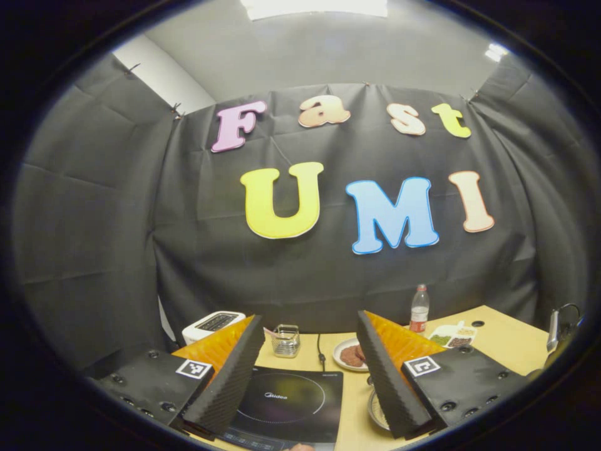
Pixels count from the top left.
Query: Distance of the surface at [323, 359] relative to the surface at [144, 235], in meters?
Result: 0.964
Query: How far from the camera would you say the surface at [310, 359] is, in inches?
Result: 20.4
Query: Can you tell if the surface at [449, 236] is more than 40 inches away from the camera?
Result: No.
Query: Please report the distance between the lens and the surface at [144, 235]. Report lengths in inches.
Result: 29.6
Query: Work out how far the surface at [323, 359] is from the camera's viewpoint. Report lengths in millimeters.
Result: 475
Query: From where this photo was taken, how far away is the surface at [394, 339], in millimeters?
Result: 92
